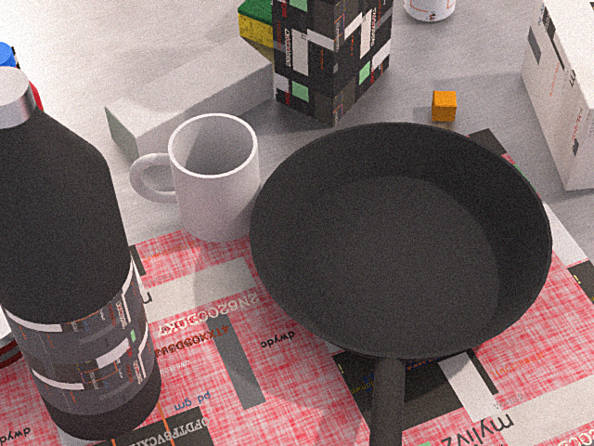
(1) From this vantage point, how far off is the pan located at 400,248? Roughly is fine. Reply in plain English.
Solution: It's roughly 82 cm from the lens.
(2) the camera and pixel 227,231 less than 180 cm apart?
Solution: yes
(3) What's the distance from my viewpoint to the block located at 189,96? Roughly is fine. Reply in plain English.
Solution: It's 89 cm away.
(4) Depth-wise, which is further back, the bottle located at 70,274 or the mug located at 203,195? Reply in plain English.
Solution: The mug is farther.
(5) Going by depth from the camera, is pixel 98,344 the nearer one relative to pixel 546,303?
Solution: yes
